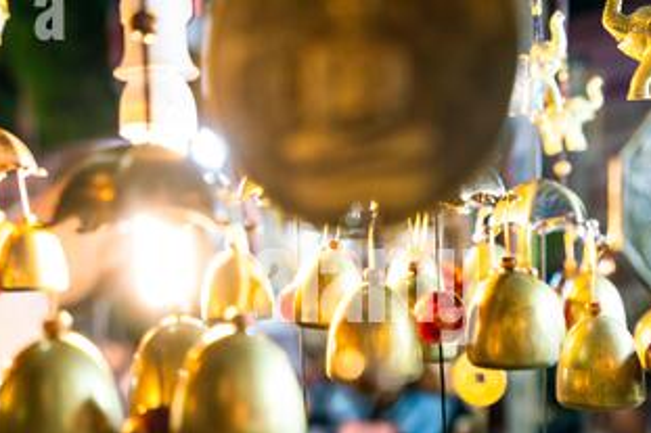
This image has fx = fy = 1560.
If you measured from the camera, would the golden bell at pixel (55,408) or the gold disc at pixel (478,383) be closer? The golden bell
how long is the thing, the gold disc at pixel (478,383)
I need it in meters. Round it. Approx. 0.02 meters
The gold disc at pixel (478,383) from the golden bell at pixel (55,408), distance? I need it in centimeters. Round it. Approx. 25 centimeters
